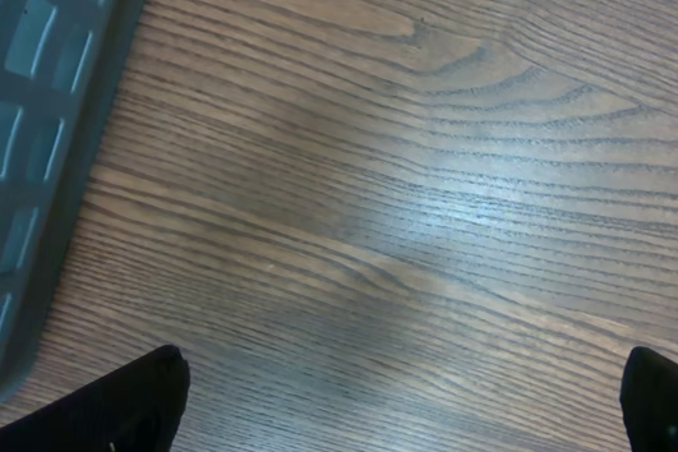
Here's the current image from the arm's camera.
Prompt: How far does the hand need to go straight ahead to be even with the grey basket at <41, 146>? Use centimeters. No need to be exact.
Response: About 8 cm

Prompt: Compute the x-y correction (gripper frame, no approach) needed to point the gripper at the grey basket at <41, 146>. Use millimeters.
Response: Left: 134 mm, up: 30 mm

